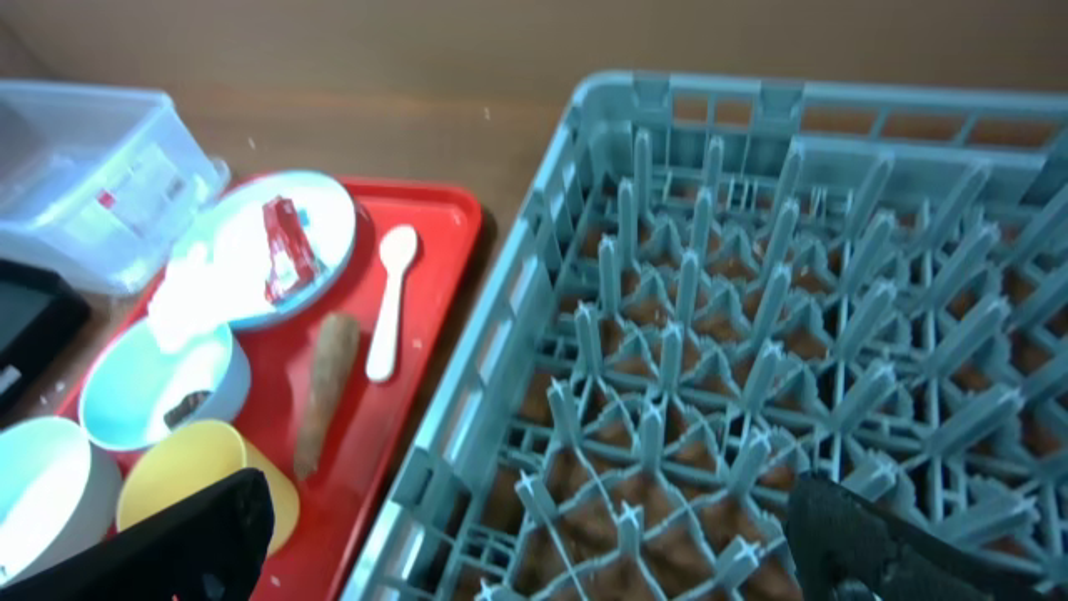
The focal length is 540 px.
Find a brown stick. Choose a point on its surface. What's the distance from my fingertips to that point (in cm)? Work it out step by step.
Where the fingertips would meet: at (527, 498), depth ≈ 9.5 cm
Brown stick: at (339, 333), depth ≈ 41.8 cm
Forward = object depth − fingertip depth = 41.8 − 9.5 = 32.3 cm
Right of the fingertips ≈ -14.6 cm
Down from the fingertips ≈ -0.9 cm
Distance = √(forward² + right² + down²) = √(32.3² + (-14.6)² + (-0.9)²) = 35.5 cm
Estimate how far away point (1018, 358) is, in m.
0.346
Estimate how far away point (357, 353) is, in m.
0.436
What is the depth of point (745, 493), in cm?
31.6
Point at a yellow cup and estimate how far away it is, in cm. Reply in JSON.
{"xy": [206, 451], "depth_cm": 33.0}
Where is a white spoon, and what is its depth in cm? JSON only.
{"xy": [397, 247], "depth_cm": 49.0}
